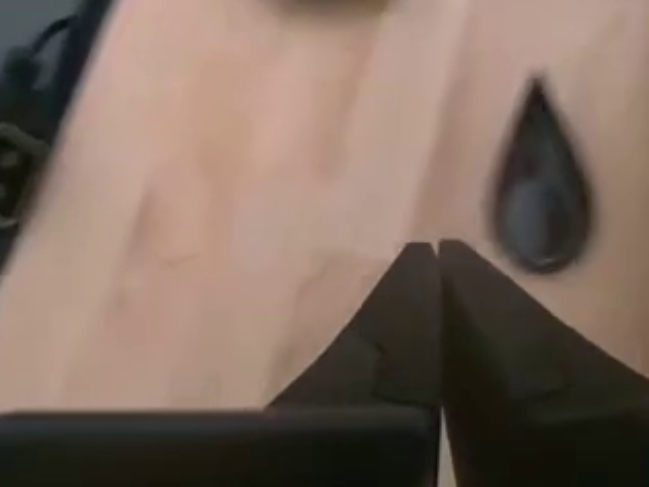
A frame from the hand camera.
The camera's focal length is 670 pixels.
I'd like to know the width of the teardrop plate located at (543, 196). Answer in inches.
1.7 in
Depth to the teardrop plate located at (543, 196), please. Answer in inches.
12.9 in
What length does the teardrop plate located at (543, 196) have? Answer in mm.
97 mm
